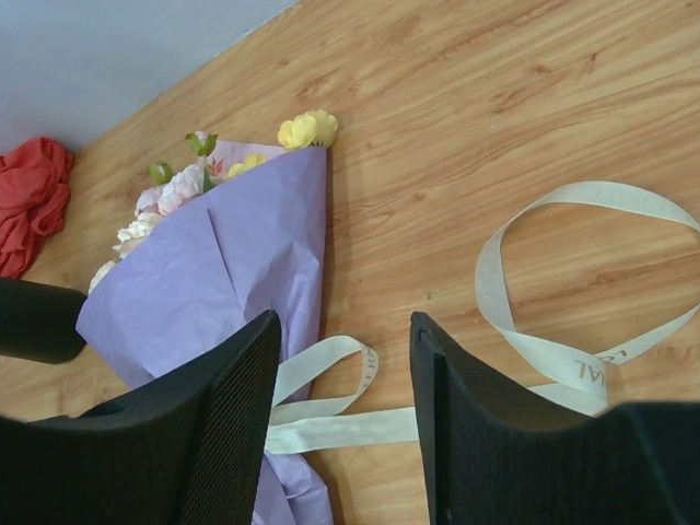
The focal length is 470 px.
Should someone who says the bouquet appears right of the gripper in the wrist camera view be corrected? -> Yes
Where would the bouquet land, top or bottom, once the image is given a quarter-turn counterclockwise? -> Bottom
